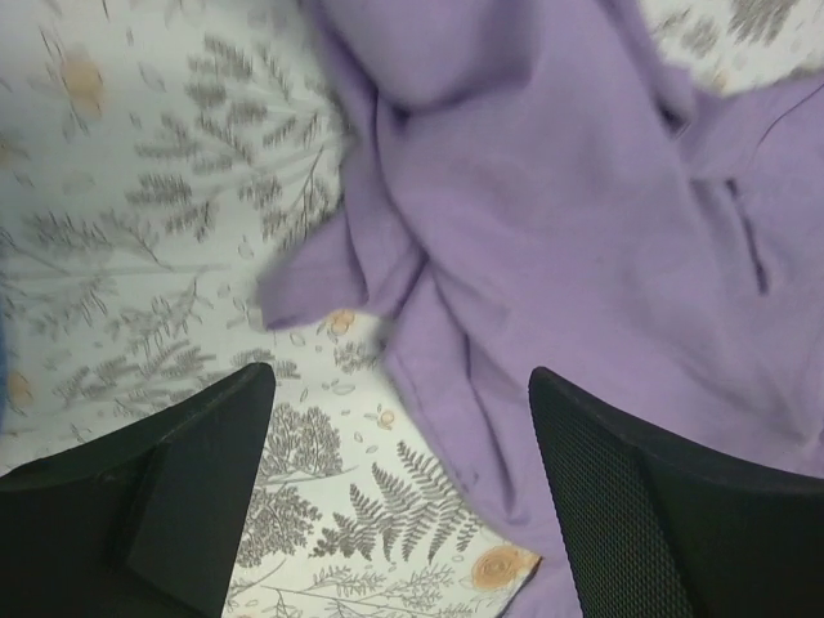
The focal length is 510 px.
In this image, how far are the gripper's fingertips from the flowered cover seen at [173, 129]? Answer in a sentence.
Right now, the flowered cover is 14.0 cm from the gripper tips.
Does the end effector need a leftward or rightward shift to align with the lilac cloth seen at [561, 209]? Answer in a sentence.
Relative to the end effector, the lilac cloth falls on the right.
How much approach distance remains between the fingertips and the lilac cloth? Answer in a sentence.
Along the gripper's pointing direction, the lilac cloth lies ahead of the fingertips by 12.4 cm.
